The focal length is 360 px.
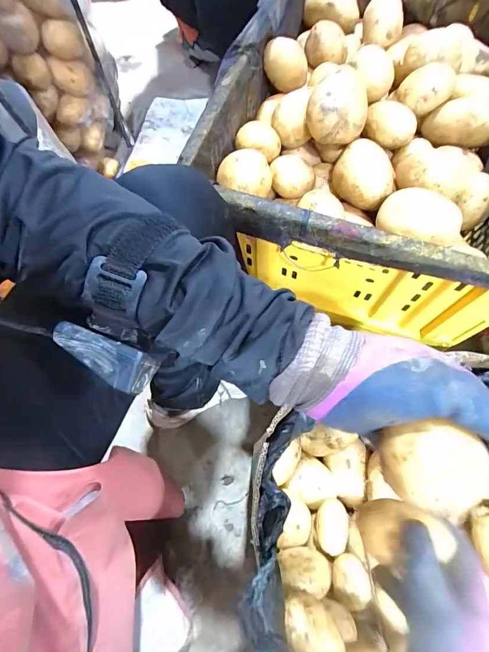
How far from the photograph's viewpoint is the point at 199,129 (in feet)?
1.323

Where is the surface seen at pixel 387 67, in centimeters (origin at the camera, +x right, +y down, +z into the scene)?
(20.1, -36.2, 47.1)

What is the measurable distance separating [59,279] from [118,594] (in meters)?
0.360

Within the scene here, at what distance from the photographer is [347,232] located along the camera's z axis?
35.0 cm

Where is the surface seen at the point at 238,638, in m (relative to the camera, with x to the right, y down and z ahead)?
(-0.008, 0.510, 0.612)

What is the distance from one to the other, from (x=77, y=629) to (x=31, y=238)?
32.3 centimetres

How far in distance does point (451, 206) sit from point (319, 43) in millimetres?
333

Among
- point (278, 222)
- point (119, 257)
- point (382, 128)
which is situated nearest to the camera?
point (119, 257)

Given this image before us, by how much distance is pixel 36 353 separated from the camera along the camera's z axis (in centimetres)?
32.2

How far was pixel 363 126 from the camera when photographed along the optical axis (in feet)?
1.481

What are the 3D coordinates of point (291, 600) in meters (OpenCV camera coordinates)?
(0.060, 0.343, 0.463)

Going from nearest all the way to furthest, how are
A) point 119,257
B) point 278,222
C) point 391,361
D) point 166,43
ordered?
point 391,361
point 119,257
point 278,222
point 166,43

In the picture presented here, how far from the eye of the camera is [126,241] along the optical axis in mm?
222

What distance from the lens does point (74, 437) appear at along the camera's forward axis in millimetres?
368

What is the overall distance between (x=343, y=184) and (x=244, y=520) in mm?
601

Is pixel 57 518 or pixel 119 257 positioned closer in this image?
pixel 119 257

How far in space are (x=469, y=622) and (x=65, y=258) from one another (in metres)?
0.373

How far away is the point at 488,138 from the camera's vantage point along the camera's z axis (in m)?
0.465

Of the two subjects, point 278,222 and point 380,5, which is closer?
point 278,222

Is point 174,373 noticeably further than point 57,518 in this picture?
Yes

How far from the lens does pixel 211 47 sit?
948 millimetres

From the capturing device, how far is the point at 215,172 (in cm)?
45.9

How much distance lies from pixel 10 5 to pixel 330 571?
1052mm
